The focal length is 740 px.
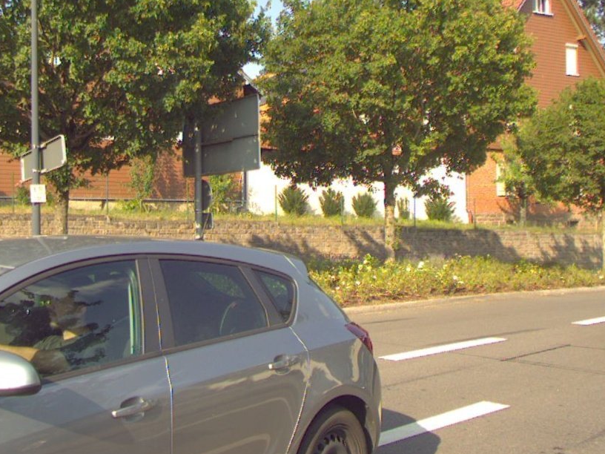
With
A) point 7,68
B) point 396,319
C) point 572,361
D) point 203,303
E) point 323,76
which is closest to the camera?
point 203,303

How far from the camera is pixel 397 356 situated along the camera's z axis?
30.6 feet

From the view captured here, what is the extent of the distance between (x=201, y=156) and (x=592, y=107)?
15015 mm

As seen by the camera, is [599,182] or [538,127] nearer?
[599,182]

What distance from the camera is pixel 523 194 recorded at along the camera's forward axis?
3828 centimetres

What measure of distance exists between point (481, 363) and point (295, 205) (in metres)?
21.5

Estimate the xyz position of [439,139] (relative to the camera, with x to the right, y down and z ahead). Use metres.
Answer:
(3.31, -2.13, 19.71)

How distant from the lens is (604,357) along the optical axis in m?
9.92

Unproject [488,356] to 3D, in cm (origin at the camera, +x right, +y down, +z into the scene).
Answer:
(218, 152, 962)

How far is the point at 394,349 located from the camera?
9879 millimetres

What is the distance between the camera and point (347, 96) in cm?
1714

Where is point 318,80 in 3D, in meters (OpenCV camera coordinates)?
(0.31, -3.31, 17.74)

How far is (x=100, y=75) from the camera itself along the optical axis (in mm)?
12163

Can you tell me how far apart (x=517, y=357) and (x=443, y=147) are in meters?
11.5

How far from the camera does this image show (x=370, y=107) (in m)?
20.9

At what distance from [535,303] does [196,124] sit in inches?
331

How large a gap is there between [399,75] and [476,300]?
5128 millimetres

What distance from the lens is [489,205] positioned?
37.1 meters

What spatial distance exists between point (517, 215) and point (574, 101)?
1174 centimetres

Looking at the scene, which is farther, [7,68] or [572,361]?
[7,68]

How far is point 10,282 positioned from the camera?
8.27 feet

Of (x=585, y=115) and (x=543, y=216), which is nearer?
(x=585, y=115)

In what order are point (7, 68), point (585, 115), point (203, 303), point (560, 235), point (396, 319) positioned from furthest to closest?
point (560, 235) → point (585, 115) → point (396, 319) → point (7, 68) → point (203, 303)
